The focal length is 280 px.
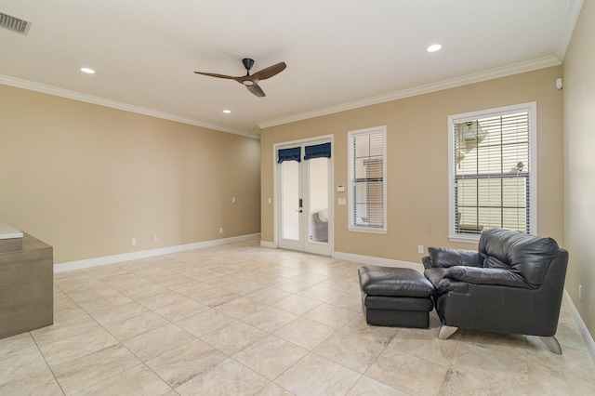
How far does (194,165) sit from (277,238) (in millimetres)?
2627

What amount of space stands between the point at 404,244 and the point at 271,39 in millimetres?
3683

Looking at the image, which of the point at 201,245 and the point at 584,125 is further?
the point at 201,245

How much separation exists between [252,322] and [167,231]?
13.3ft

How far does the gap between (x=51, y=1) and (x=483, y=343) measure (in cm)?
491

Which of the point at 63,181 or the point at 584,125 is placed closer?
the point at 584,125

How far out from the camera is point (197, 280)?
4.23m

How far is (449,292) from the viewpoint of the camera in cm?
238

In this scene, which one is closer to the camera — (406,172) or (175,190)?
(406,172)

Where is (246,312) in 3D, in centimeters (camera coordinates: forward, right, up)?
(307, -56, -127)

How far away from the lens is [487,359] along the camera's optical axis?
2.18 meters

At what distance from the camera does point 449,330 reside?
2438 millimetres

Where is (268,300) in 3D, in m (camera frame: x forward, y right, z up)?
(3.41, -0.36, -1.27)

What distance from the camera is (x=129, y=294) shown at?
3629mm

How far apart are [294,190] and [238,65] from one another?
126 inches

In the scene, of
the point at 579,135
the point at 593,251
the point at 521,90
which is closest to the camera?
the point at 593,251

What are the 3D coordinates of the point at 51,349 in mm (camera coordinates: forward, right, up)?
(2363, -2100, -1298)

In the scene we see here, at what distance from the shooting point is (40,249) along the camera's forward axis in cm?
278

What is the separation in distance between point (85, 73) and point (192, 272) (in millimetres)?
3370

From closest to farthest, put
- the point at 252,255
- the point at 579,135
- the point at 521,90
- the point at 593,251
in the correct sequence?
the point at 593,251 → the point at 579,135 → the point at 521,90 → the point at 252,255

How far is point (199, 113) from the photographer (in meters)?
6.04

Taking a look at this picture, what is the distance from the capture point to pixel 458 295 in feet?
7.70

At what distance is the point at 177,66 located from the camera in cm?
376
